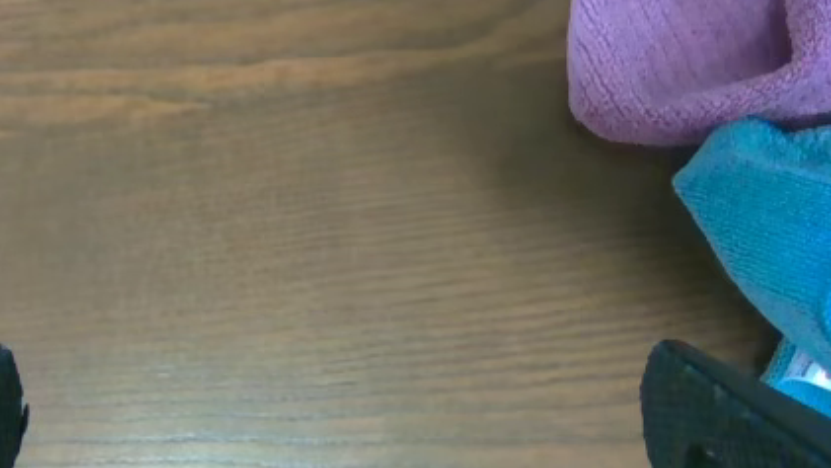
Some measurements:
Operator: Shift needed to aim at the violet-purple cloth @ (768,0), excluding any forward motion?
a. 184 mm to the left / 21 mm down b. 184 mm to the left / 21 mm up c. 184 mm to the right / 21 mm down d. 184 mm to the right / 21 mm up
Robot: d. 184 mm to the right / 21 mm up
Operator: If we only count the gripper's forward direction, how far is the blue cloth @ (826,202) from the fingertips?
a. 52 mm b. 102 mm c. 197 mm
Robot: b. 102 mm
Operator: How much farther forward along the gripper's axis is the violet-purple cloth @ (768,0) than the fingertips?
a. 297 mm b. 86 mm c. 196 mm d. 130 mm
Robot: c. 196 mm
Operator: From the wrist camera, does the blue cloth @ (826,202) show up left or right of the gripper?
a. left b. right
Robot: b. right
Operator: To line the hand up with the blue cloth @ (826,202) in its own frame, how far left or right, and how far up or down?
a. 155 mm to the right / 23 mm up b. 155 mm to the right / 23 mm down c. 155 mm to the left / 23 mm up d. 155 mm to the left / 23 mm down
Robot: b. 155 mm to the right / 23 mm down
